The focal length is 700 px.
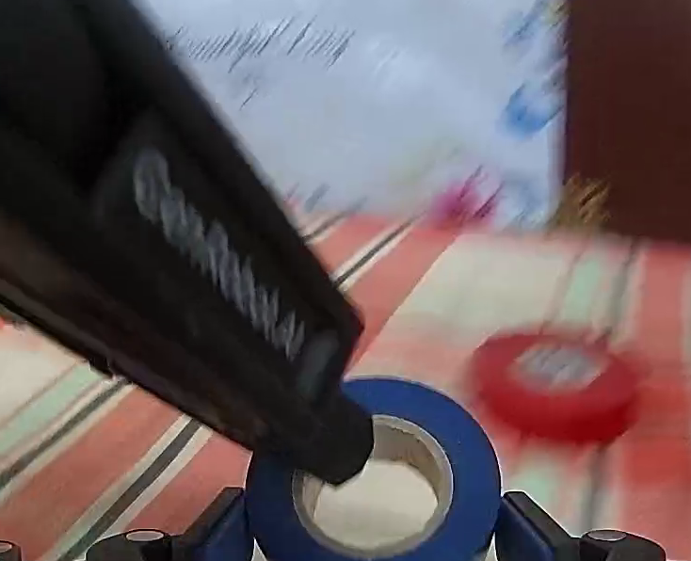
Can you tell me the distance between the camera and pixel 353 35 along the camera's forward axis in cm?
48.8

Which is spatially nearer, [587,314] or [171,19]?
[587,314]

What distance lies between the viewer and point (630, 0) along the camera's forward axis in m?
0.408

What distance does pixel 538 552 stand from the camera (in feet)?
0.324

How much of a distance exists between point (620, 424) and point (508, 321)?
0.348 feet

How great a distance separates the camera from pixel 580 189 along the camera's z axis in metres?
0.466

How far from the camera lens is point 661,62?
41.4 centimetres

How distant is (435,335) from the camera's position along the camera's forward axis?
13.91 inches

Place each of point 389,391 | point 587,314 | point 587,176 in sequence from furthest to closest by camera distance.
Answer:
point 587,176 > point 587,314 > point 389,391

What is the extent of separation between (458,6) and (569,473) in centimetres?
33.6

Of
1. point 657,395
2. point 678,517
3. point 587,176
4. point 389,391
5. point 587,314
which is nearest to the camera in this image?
point 389,391

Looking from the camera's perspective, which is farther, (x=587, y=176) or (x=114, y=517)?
(x=587, y=176)

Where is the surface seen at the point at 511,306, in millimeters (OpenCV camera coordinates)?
(90, 14, 371)

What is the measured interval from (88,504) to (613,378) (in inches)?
8.75

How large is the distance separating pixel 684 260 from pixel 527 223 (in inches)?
4.60

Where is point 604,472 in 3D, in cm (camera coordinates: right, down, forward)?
(9.8, 7.2, 24.5)

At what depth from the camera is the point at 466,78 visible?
0.469 metres

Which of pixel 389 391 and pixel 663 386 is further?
pixel 663 386

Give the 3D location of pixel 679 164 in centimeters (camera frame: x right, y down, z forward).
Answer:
(22.5, -8.2, 43.2)

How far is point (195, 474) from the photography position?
272mm

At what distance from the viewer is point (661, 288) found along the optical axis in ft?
1.261

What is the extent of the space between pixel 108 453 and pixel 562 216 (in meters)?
0.343

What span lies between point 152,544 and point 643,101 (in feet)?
1.422
